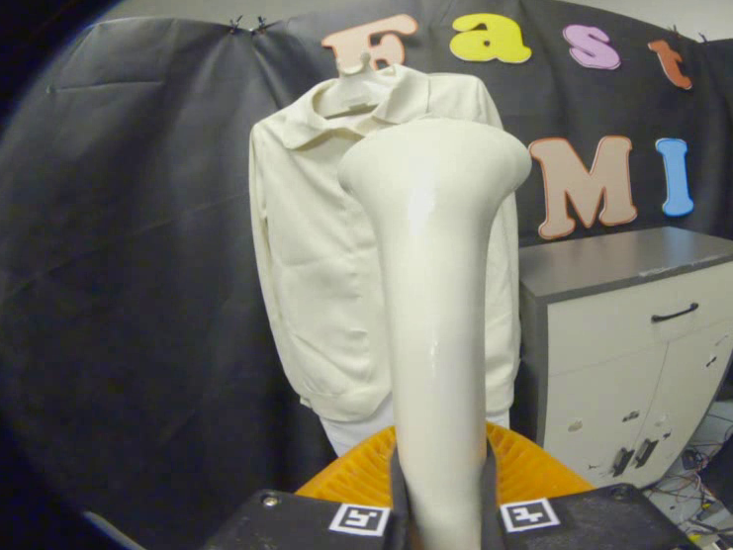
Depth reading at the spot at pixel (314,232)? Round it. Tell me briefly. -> Close to 19 inches.
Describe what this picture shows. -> A gripper holds a smooth, cream-white object with a flared top in front of a light collared garment hanging against a black backdrop, with colourful letters above and a cabinet to the right.
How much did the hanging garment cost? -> Can't tell from the photo
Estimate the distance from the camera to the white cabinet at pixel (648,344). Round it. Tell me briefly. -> Close to 15 inches.
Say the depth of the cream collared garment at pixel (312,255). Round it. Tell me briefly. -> That's 19 inches.
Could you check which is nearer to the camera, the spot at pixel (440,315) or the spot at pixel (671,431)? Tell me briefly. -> The spot at pixel (440,315) is closer.
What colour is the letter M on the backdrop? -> Tan with an orange edge
